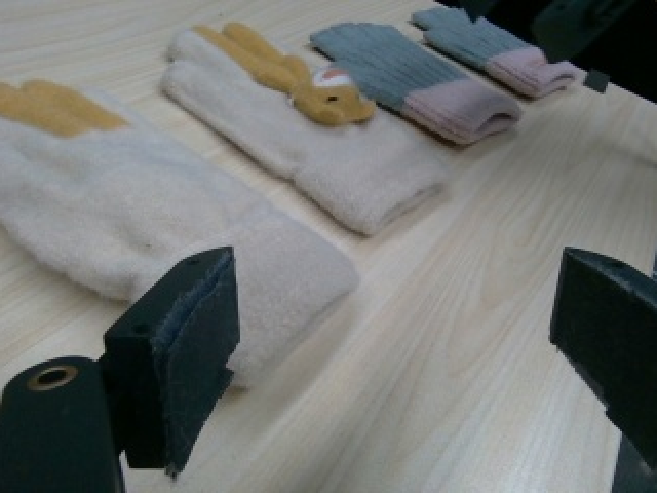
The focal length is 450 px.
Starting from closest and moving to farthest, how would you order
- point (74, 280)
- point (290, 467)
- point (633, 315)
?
point (633, 315)
point (290, 467)
point (74, 280)

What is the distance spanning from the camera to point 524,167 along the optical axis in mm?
284

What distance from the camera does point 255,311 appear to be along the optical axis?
152 mm

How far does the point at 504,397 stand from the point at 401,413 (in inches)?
1.72

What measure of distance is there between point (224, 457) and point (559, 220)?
8.51 inches

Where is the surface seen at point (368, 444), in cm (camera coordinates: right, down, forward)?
(1.4, 6.7, 15.0)

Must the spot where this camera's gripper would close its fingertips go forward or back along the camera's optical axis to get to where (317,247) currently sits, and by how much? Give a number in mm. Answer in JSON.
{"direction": "forward", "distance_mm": 70}

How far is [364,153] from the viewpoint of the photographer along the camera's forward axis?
0.803 feet

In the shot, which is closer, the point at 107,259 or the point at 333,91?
the point at 107,259

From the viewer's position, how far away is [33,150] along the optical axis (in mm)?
194

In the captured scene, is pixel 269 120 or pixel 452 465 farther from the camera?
pixel 269 120

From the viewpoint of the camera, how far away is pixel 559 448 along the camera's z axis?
6.24 inches

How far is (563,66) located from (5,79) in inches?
15.80

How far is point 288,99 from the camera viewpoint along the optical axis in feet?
0.875

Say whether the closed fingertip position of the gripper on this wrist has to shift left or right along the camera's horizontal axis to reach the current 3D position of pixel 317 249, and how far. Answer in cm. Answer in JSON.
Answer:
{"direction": "left", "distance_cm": 2.1}

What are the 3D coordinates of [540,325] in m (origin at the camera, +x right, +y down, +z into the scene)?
(0.097, 0.036, 0.197)

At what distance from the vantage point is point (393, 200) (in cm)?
22.2

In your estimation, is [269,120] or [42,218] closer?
[42,218]

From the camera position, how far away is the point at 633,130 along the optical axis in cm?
35.2

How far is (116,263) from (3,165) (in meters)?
0.071

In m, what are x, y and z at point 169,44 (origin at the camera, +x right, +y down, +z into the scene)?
(-0.107, -0.137, 0.308)

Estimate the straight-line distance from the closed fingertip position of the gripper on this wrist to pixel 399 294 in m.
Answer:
0.085

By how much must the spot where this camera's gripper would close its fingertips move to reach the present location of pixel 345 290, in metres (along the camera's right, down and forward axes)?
(-0.010, 0.010, 0.060)

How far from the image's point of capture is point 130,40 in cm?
30.2

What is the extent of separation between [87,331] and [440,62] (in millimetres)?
305

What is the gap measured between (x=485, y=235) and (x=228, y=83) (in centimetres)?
17.5

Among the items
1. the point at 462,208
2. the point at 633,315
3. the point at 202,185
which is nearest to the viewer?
the point at 633,315
